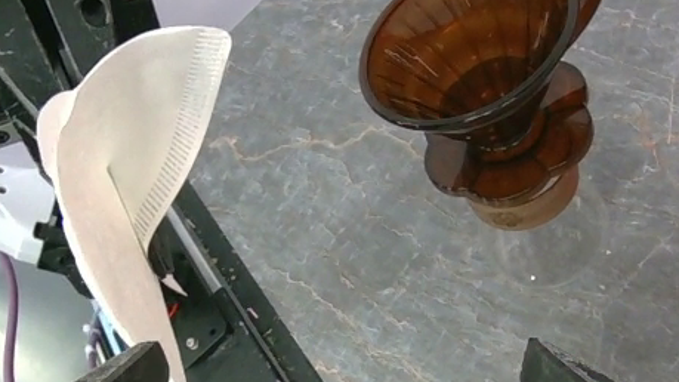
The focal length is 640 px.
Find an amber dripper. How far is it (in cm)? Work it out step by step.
Pixel: (469, 79)
Edges: (359, 75), (586, 95)
Apparent span = √((586 − 359)² + (95 − 75)²) = 228 px
Physical span ≈ 12.2 cm
Distance from the camera = focal length × physical span ÷ apparent span = 640 × 12.2 ÷ 228 = 34.2 cm
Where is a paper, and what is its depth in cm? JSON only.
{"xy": [120, 128], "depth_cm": 15.5}
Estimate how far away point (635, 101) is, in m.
0.474
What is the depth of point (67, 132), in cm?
13.7
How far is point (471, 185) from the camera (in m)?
0.345
